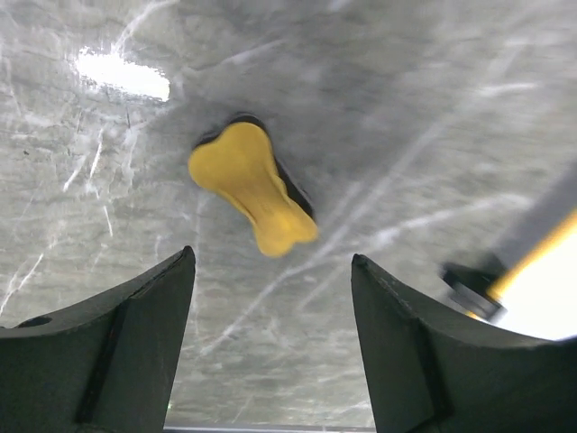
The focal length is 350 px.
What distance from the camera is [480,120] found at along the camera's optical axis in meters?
0.177

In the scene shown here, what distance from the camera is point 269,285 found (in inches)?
9.23

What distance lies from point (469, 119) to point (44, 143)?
0.668ft

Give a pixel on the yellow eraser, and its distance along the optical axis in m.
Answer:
(252, 198), 0.167 m

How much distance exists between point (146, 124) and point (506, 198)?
0.204 meters

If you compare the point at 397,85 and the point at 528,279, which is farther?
the point at 528,279

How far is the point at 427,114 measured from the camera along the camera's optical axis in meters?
0.171

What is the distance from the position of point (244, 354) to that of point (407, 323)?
8.70 inches

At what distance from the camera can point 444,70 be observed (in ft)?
0.522

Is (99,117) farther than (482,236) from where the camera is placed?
No

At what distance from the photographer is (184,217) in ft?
0.636

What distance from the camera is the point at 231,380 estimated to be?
305 millimetres

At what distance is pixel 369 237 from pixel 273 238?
0.067 m

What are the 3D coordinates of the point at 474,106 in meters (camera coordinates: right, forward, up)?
(0.092, 0.172, 0.055)

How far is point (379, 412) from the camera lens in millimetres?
109

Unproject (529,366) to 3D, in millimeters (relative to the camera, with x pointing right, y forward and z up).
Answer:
(32, 46, -20)

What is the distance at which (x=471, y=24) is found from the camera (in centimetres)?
14.8
